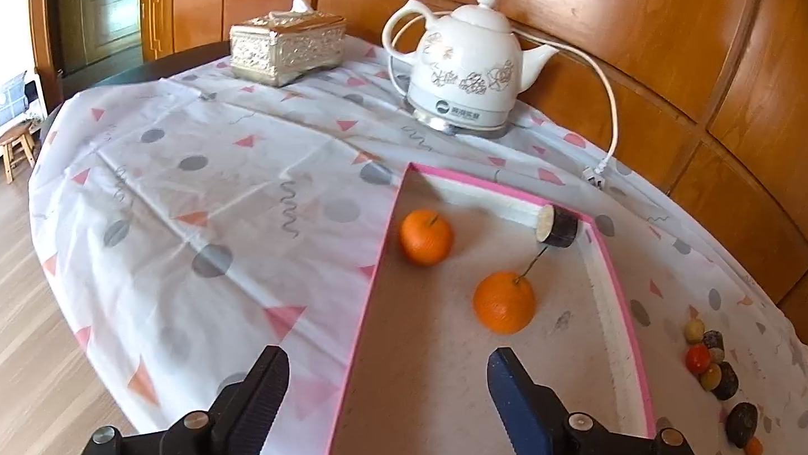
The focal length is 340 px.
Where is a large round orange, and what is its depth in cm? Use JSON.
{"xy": [425, 234], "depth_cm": 22.5}
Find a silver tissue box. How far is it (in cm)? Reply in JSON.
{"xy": [276, 47], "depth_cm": 40.2}
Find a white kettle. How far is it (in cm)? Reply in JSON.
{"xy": [472, 67], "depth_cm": 35.3}
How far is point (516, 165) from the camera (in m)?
0.363
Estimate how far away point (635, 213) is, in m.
0.384
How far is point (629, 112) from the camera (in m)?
0.389
